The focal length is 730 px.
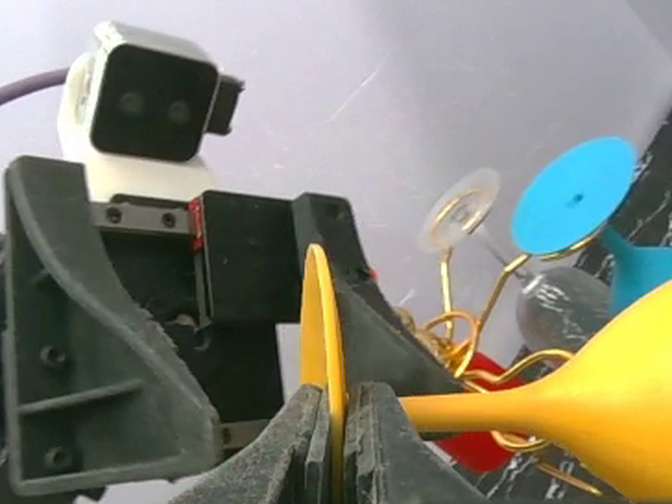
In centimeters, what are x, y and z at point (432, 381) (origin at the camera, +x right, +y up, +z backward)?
(2.9, -3.9, -21.6)

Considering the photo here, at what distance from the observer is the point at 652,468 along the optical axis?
146mm

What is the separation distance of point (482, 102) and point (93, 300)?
2.269ft

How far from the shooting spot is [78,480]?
0.643ft

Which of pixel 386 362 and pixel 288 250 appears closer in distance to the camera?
pixel 386 362

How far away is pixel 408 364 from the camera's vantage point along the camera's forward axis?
22.1cm

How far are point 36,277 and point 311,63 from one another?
0.571 meters

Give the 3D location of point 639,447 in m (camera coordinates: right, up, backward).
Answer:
(0.065, -0.042, -0.148)

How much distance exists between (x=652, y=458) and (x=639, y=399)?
13 millimetres

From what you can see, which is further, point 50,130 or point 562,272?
point 50,130

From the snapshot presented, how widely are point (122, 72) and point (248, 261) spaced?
0.078m

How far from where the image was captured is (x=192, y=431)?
0.548 ft

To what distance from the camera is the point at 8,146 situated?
0.661 m

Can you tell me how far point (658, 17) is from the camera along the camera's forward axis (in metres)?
0.875

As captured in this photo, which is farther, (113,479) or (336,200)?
(336,200)

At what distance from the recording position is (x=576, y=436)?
0.156 meters

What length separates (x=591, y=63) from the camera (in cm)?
87.5

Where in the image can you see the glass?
(564,307)
